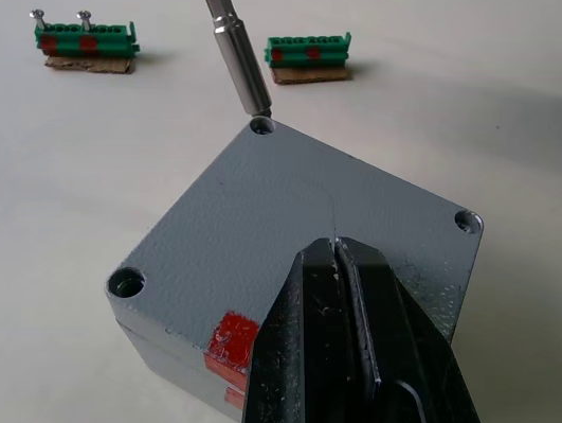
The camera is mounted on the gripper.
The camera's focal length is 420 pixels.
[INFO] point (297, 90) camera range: 233 mm
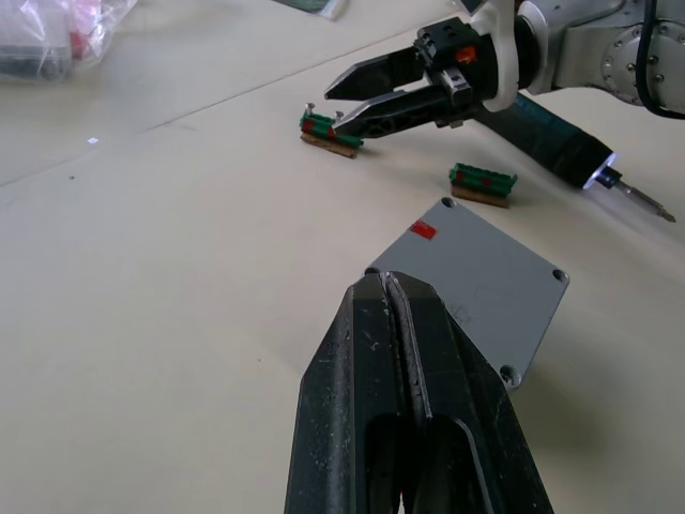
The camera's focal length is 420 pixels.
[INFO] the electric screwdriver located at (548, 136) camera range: 353 mm
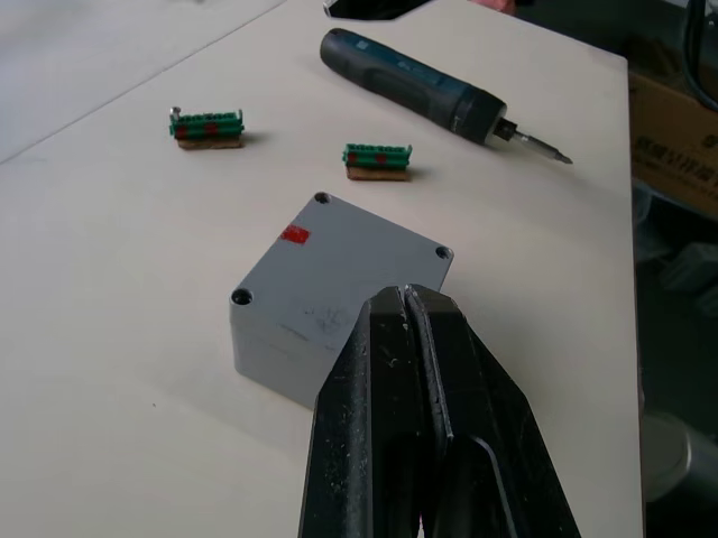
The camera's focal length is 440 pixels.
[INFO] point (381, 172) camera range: 318 mm
